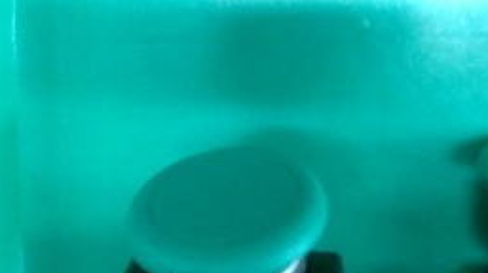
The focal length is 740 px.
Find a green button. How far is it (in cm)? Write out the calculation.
Location: (219, 222)
Edge pixels: (128, 218), (325, 218)
Size in pixels = 325 - 128 = 197 px
Actual size ~ 3.7 cm
Distance = focal length * actual size / size in pixels = 740 * 3.7 / 197 = 13.9 cm
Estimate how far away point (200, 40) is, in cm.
20.9
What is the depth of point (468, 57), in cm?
20.5
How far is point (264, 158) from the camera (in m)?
0.155
